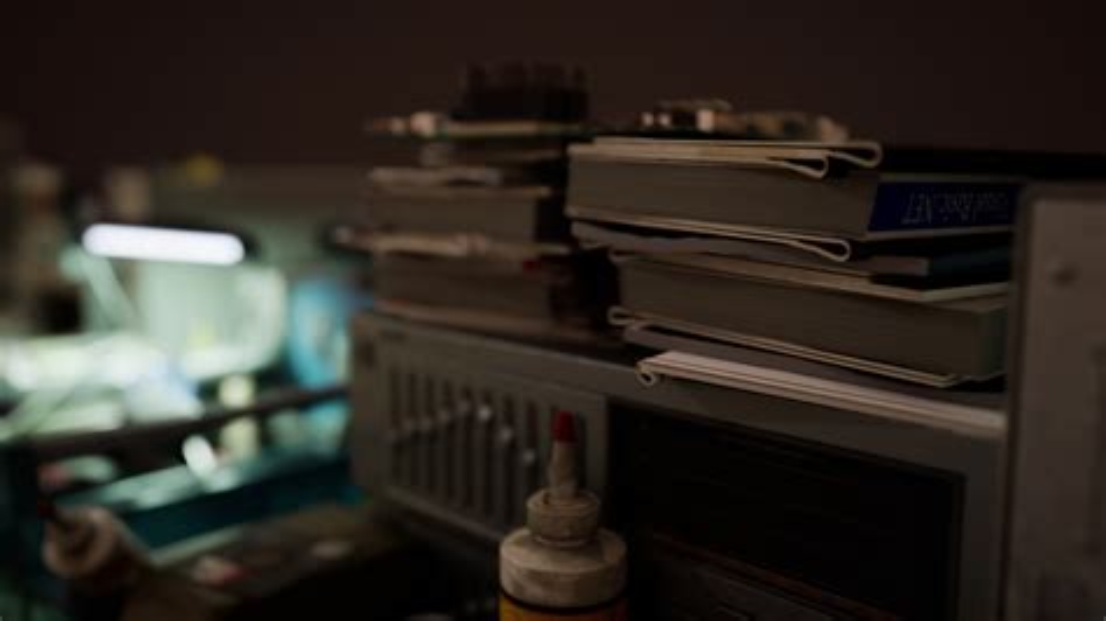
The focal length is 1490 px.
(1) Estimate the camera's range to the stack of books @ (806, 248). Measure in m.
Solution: It's roughly 0.858 meters from the lens.
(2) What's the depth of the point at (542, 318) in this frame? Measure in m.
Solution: I'd estimate 1.065 meters.
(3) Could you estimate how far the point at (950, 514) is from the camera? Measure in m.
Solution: The camera is 0.807 meters from the point at (950, 514).
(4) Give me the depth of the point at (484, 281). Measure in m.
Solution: It's roughly 1.104 meters from the lens.
